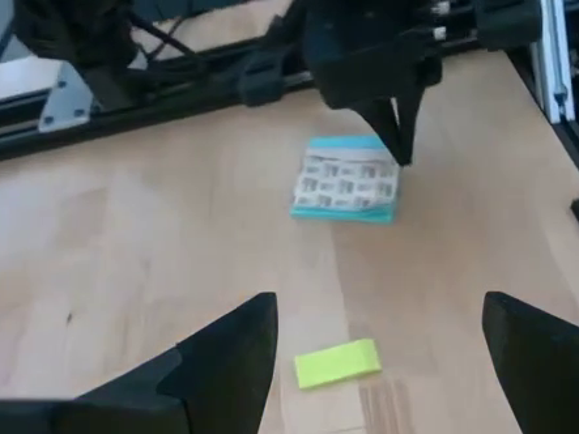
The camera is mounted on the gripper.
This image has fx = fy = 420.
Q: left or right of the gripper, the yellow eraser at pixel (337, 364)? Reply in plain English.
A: To center on the yellow eraser at pixel (337, 364), the arm must translate left.
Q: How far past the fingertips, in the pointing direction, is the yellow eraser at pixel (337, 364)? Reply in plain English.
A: The gripper's remaining advance to be level with the yellow eraser at pixel (337, 364) is 11.6 centimetres.
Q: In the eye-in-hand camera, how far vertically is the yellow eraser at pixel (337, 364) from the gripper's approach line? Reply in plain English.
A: Aligning the fingers with the yellow eraser at pixel (337, 364), as seen in the wrist camera, takes a vertical move of 10.1 centimetres down.
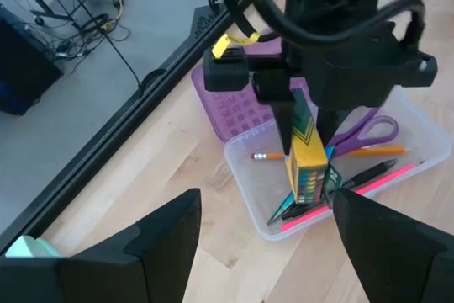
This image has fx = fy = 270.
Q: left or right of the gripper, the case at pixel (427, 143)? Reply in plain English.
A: To center on the case at pixel (427, 143), the arm must translate right.
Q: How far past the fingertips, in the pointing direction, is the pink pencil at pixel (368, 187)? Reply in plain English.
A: The gripper's remaining advance to be level with the pink pencil at pixel (368, 187) is 16.8 centimetres.
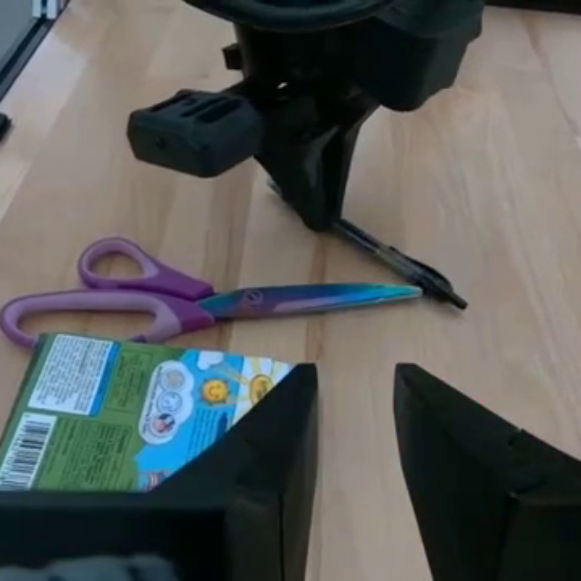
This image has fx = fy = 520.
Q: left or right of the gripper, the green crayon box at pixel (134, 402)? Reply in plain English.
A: To center on the green crayon box at pixel (134, 402), the arm must translate left.
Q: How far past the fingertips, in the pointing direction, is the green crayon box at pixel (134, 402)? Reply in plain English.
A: The gripper's remaining advance to be level with the green crayon box at pixel (134, 402) is 8.3 centimetres.
